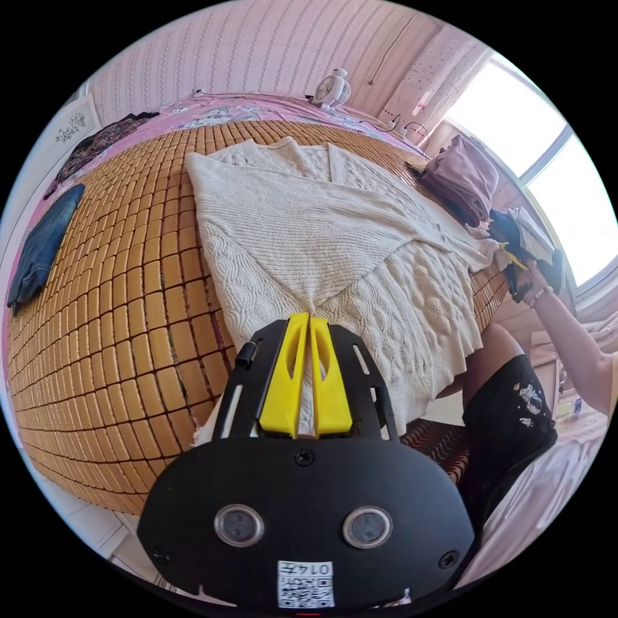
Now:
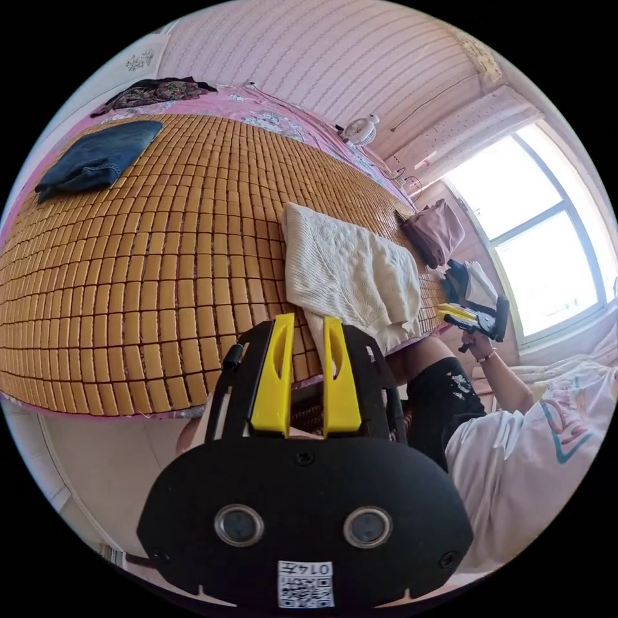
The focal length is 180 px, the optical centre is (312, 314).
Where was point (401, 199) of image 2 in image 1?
[408, 150]
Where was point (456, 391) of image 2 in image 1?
[527, 415]
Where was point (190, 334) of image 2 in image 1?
[128, 455]
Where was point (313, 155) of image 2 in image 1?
[274, 128]
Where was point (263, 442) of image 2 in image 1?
on the gripper
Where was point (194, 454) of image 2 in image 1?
on the gripper
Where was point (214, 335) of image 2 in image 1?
[147, 457]
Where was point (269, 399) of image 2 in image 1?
moved
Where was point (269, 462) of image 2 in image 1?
on the gripper
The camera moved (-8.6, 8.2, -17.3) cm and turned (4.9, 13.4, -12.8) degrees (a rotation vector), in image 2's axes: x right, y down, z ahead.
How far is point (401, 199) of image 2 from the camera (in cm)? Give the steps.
Same point in image 1: (408, 150)
Lens distortion: too large to triangulate
Estimated depth ≈ 107.7 cm
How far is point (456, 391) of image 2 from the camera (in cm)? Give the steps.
Same point in image 1: (527, 415)
Lens distortion: too large to triangulate
Estimated depth ≈ 39.3 cm
